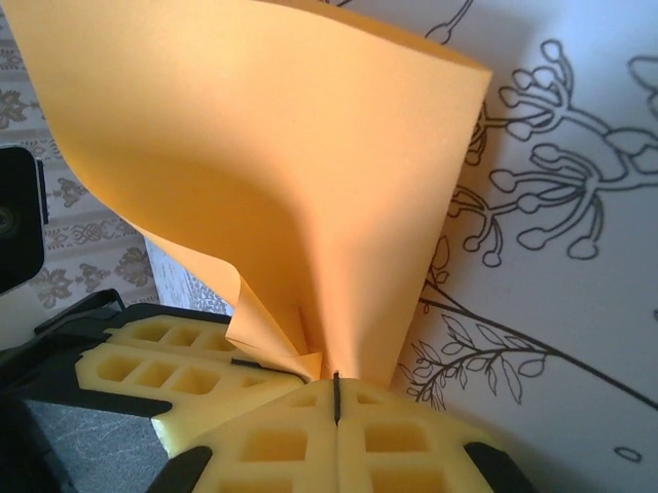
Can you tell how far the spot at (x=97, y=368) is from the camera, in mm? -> The camera is 108 millimetres from the spot at (x=97, y=368).
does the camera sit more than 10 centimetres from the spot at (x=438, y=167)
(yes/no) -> No.
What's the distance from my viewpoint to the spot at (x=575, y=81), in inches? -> I'd estimate 1.8 inches.
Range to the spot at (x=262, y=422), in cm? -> Depth: 7.1 centimetres.
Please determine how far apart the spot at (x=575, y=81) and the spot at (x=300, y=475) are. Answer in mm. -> They're about 61 millimetres apart.
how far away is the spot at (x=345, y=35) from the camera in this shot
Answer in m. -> Somewhere near 0.062 metres.
